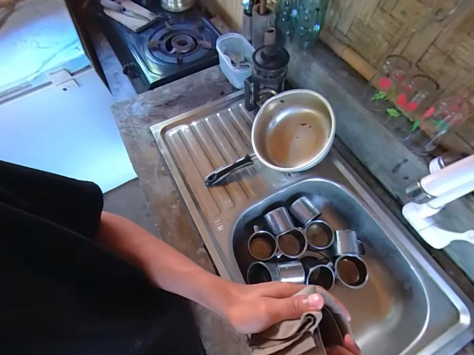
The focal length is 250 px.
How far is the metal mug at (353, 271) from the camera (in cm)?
58.7
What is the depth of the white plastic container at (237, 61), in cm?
75.2
